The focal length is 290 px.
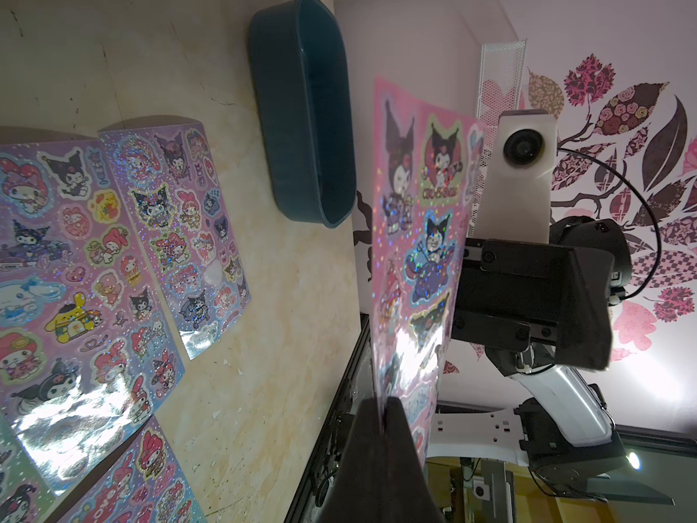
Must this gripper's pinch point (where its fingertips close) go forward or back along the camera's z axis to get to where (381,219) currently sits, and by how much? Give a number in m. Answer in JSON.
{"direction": "back", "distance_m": 0.028}

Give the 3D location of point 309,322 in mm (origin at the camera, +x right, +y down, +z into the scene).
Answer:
(-60, 91, 482)

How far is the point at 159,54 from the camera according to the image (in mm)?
221

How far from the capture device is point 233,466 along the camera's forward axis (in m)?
0.32

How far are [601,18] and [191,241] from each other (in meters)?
0.77

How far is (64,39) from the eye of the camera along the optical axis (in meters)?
0.17

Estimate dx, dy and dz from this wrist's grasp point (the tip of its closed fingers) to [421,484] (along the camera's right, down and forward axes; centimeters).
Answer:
(0.6, -0.3, -3.4)

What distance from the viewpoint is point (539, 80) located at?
551 mm

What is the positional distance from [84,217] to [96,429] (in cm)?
11.7

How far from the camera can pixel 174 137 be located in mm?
228

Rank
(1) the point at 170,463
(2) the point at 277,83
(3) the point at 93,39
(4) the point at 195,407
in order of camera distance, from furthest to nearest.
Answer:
1. (2) the point at 277,83
2. (4) the point at 195,407
3. (1) the point at 170,463
4. (3) the point at 93,39

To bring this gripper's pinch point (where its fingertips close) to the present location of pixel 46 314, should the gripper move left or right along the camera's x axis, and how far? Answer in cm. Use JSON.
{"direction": "left", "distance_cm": 16.3}

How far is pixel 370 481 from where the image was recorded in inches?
2.54

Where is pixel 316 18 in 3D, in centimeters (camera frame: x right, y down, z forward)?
(-3.7, -27.1, 34.3)

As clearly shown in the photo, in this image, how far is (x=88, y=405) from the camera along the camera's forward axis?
18.6 centimetres

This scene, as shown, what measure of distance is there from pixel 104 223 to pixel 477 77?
26.03 inches

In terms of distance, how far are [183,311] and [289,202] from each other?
0.540ft

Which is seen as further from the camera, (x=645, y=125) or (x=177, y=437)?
(x=645, y=125)

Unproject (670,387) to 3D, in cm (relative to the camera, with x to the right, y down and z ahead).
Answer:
(83.3, 30.6, 68.6)

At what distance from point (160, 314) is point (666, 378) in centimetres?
108.2

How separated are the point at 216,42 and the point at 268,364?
320 mm

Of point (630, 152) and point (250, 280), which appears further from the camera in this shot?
point (630, 152)

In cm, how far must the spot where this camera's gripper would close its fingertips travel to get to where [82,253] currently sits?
18.4

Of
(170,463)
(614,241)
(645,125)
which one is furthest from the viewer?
(645,125)

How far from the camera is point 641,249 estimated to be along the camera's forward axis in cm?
59.9

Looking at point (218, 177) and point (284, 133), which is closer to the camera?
point (218, 177)

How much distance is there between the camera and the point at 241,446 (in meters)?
0.33
